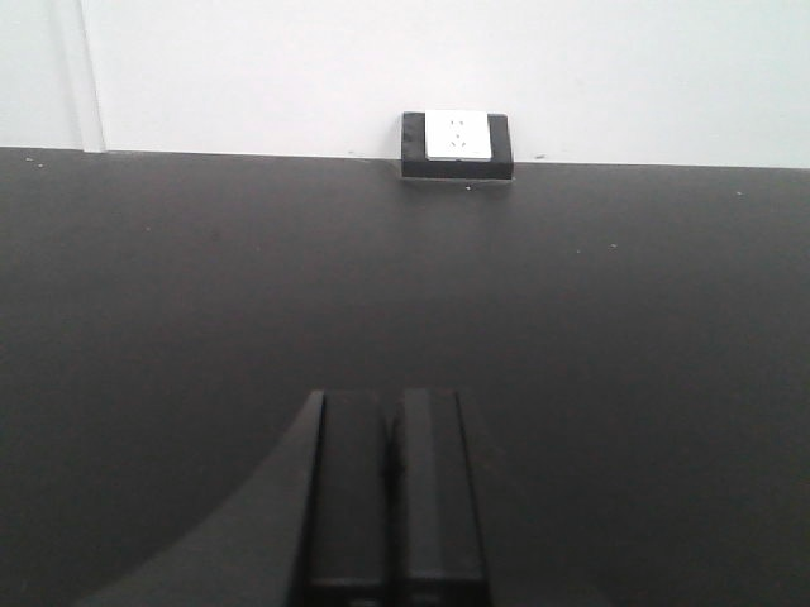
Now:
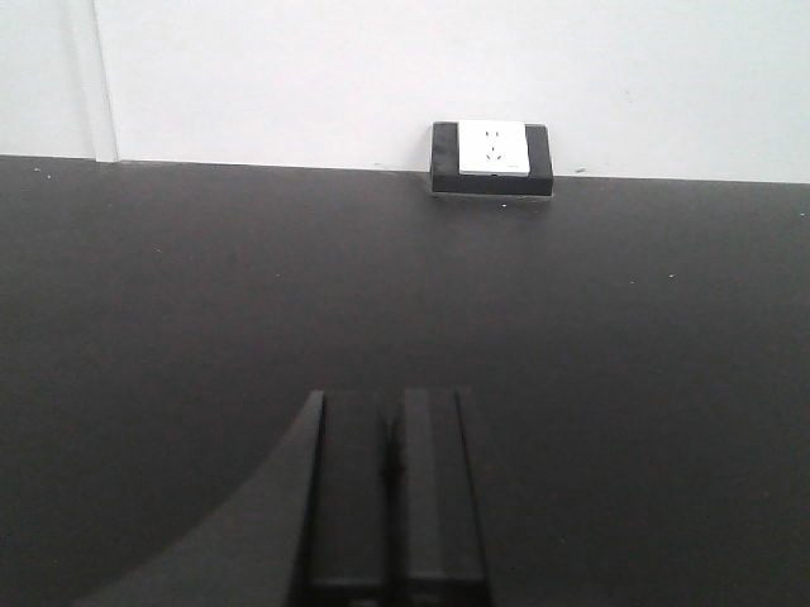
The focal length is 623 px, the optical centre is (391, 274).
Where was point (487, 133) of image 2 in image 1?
[452, 122]
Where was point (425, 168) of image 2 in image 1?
[396, 156]
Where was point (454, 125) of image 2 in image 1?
[422, 115]
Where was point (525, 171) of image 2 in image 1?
[487, 157]
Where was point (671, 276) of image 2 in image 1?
[614, 246]
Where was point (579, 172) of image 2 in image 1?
[538, 158]
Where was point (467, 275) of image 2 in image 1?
[432, 247]
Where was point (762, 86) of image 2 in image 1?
[703, 77]
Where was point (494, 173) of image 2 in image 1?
[458, 159]
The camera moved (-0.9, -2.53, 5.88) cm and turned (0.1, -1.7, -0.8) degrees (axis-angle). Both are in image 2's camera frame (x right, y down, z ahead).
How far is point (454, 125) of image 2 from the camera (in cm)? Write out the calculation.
Same point in image 1: (422, 115)
Lens distortion: small
Corrected for the turn = (422, 115) rotated by (-0.1, 1.7, 0.8) degrees = (443, 116)
Disparity in x = 443 - 454 = -11 px
Pixels from centre = 443 - 391 = 52 px
Depth = (focal length × move right - pixels from centre × move ahead) / disparity = (623 × (-0.9) - 52 × 5.88) / (-11) = (-560.7 - 305.76) / (-11) = -866.46 / (-11) = 78.8 cm
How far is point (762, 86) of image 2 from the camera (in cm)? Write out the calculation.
Same point in image 1: (703, 77)
Lens distortion: small
Corrected for the turn = (703, 77) rotated by (-0.1, 1.7, 0.8) degrees = (729, 80)
Disparity in x = 729 - 762 = -33 px
Pixels from centre = 729 - 391 = 338 px
Depth = (focal length × move right - pixels from centre × move ahead) / disparity = (623 × (-0.9) - 338 × 5.88) / (-33) = (-560.7 - 1987.44) / (-33) = -2548.14 / (-33) = 77.2 cm
